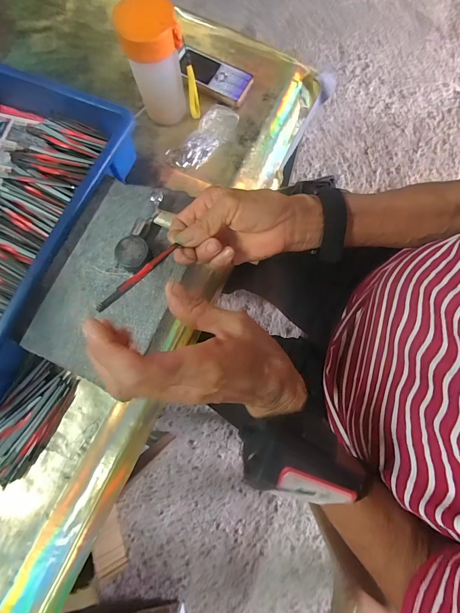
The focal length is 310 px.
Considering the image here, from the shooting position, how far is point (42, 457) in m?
0.363

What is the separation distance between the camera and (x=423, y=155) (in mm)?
1052

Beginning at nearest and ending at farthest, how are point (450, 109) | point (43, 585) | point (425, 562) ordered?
point (425, 562) → point (43, 585) → point (450, 109)

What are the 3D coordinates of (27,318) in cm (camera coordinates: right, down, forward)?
(-22.5, 1.4, 34.3)

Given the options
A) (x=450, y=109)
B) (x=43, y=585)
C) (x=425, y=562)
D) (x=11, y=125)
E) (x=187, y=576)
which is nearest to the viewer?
(x=425, y=562)

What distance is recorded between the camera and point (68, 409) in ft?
1.237

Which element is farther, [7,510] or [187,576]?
[187,576]

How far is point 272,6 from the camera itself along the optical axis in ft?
3.999

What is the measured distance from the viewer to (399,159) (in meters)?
1.050

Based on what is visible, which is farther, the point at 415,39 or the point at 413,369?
the point at 415,39

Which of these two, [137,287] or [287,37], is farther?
[287,37]

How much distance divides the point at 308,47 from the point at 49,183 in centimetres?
125.9

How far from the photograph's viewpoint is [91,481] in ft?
1.200

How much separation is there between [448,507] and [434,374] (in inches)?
3.17

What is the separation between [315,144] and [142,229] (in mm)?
950

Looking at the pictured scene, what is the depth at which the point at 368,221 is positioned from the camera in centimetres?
28.3

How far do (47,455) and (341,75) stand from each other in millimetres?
1411

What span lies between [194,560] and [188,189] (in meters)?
0.886

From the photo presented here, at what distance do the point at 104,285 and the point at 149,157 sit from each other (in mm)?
221

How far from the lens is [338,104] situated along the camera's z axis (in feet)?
3.612

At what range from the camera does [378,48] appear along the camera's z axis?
1154 mm

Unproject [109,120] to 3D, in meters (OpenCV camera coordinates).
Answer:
(-0.154, -0.238, 0.396)

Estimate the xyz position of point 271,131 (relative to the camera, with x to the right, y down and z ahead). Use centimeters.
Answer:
(6.2, -26.4, 46.7)
